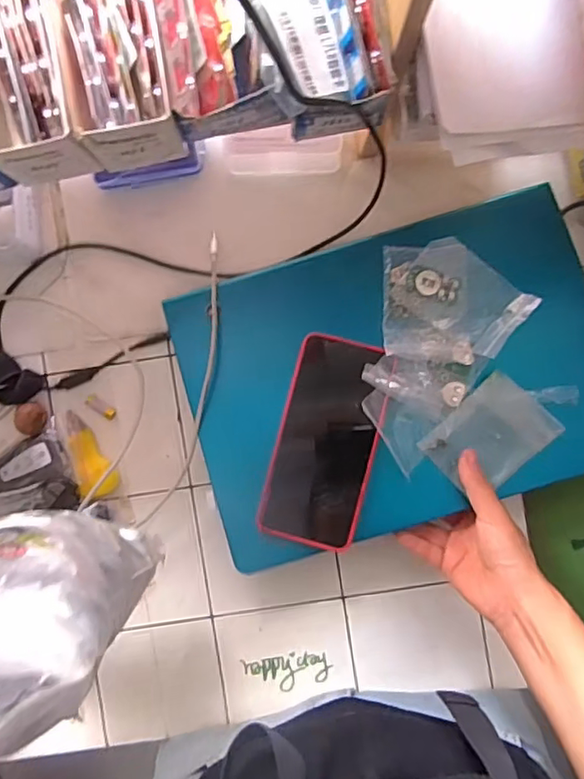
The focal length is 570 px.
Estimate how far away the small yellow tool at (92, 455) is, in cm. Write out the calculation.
Edge pixels: (71, 411), (100, 499)
True size across the line of sight ≈ 8.2 cm
Apparent size = √((100 − 71)² + (499 − 411)²) = 93 px
Distance = focal length × true size ÷ apparent size = 570 × 8.2 ÷ 93 = 50.3 cm
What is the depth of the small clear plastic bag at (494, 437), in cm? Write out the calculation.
Edge pixels: (448, 479), (538, 394)
True size across the line of sight ≈ 9.8 cm
Apparent size = √((538 − 448)² + (479 − 394)²) = 124 px
Distance = focal length × true size ÷ apparent size = 570 × 9.8 ÷ 124 = 45.0 cm
